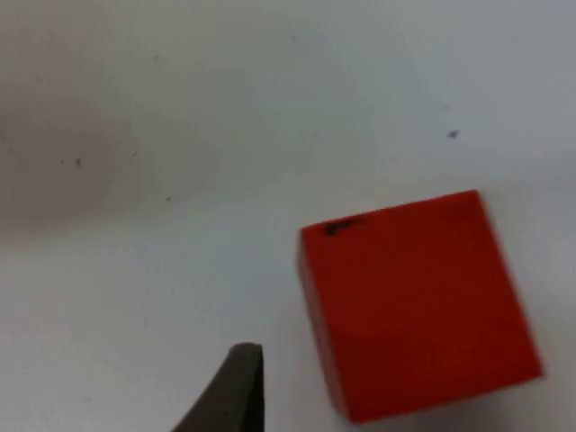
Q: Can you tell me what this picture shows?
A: It shows a red block on a pale surface with a few dark specks, with a dark gripper tip poking in at the bottom edge.
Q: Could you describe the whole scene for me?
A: A plain whitish-grey surface with scattered dark specks fills the view, with a brownish shadow at the upper left. A red, square-faced block with a dark mark near one corner sits toward the lower right. A black shape, likely part of the gripper, enters from the bottom edge.
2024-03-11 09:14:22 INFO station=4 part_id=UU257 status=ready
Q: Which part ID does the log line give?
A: UU257
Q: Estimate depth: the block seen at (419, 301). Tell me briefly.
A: The block seen at (419, 301) is at a depth of 13.1 cm.
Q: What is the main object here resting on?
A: The red block is on a pale, speckled surface.
